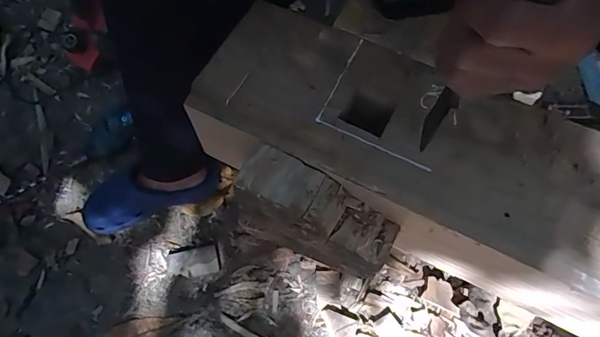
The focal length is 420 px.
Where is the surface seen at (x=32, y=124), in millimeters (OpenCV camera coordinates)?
(-571, -93, 897)

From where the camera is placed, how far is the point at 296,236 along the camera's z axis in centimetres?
46.0

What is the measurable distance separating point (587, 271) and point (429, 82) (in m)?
0.234

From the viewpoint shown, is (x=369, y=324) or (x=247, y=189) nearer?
(x=247, y=189)

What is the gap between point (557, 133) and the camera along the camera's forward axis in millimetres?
429

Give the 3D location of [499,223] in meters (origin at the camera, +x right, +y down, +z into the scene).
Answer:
(0.189, 0.052, 0.398)

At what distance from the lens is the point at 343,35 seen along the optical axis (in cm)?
48.7

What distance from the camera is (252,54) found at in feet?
1.563

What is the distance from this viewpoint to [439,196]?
406 mm

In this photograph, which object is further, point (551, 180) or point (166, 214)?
point (166, 214)

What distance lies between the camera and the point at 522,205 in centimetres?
40.5

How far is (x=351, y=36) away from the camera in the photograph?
486mm

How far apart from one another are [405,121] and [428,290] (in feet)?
1.332

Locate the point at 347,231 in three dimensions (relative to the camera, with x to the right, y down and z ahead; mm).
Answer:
(49, 66, 436)

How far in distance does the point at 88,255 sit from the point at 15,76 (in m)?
0.462

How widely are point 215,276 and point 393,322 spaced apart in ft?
1.062

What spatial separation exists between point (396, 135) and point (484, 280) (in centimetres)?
19.2

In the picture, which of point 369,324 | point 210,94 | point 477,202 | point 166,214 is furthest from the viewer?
point 166,214

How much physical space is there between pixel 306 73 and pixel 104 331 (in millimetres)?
592

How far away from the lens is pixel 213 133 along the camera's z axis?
0.483 meters

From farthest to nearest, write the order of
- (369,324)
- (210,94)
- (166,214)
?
(166,214)
(369,324)
(210,94)

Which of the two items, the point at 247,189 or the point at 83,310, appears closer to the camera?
the point at 247,189

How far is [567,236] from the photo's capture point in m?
0.388
